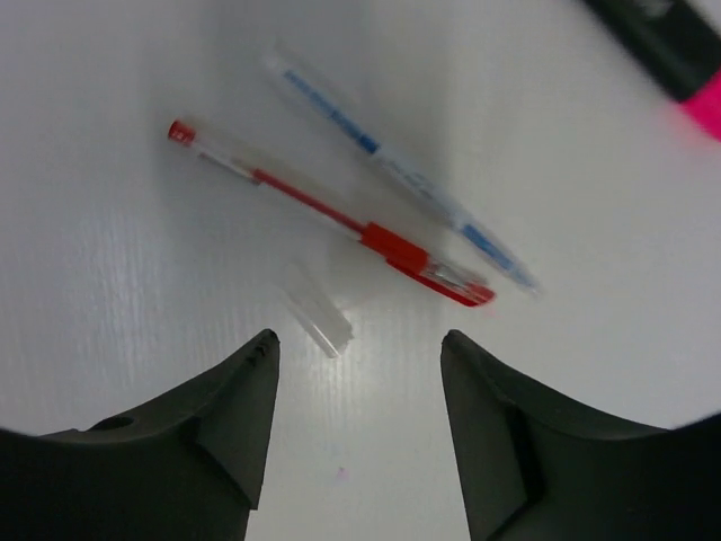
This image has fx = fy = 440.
Query: What's the distance to the red pen located at 439,275 from the camera position?
A: 19 cm B: 9 cm
Result: A
Query: side-to-side offset of the red pen located at 439,275 from fingertips
A: left: 3 cm B: right: 3 cm
Result: B
Query: how far forward along the gripper's pointing direction is the pink-tipped black highlighter located at 667,34 relative to the finger tips
A: 10 cm B: 19 cm
Result: A
Query: Where is the pink-tipped black highlighter located at 667,34 left-right relative to the gripper fingers, and how far?
A: left: 12 cm B: right: 12 cm
Result: B
